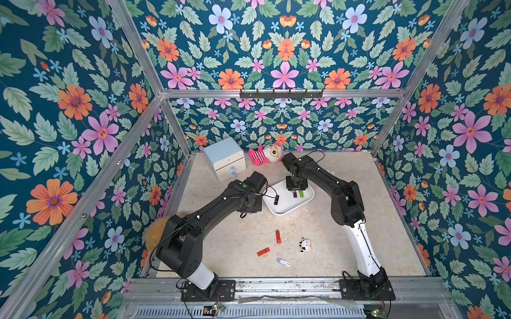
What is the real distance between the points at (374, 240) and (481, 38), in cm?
81.4
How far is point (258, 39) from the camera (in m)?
0.780
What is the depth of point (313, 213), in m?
0.967
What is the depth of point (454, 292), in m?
0.734
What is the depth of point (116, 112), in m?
0.718
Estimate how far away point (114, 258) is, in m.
0.716
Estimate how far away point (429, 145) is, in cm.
84.1
